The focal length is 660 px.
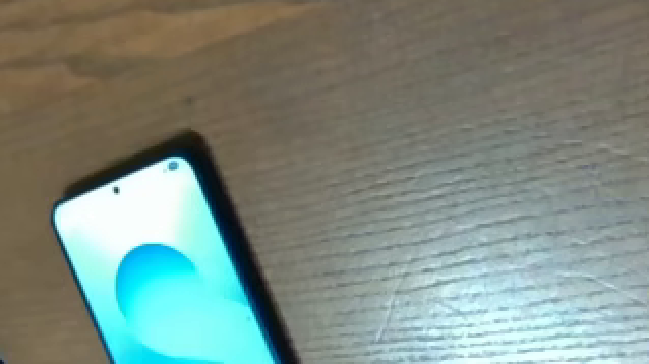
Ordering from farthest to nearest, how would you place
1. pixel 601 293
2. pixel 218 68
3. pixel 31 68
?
1. pixel 31 68
2. pixel 218 68
3. pixel 601 293

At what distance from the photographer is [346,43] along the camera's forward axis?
0.213 m

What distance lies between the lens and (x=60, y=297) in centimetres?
27.9

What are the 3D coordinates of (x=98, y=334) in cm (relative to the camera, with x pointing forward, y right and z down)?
(27.6, -9.3, 6.3)

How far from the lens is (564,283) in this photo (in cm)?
20.7

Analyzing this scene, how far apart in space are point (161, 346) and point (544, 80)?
0.553ft

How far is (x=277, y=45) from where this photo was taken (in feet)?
0.725

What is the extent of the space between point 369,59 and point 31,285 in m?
0.178

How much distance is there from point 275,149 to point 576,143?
0.098 metres

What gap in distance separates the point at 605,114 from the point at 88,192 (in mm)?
184

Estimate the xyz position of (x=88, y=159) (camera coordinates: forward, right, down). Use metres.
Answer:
(0.258, -0.093, -0.009)

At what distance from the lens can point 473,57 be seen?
200mm

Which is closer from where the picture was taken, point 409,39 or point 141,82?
point 409,39

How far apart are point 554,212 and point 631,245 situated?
2.3 cm

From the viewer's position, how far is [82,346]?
0.280m

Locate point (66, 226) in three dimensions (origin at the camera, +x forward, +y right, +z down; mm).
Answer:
(260, -102, 17)

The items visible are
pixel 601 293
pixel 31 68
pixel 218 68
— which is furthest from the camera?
pixel 31 68

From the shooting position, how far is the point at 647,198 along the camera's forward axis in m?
0.193

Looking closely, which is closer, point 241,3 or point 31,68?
point 241,3

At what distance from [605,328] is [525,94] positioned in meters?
0.076

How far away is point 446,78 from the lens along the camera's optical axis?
0.204 m

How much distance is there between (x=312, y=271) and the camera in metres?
0.235

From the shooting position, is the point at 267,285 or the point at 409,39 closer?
the point at 409,39
